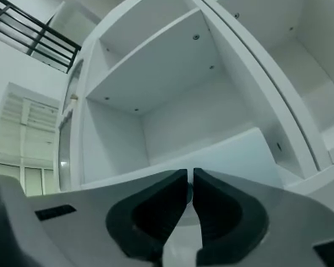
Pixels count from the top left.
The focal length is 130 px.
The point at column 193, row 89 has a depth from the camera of 42 centimetres.
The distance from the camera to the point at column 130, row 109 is 48 centimetres.
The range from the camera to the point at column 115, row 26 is 41 centimetres.
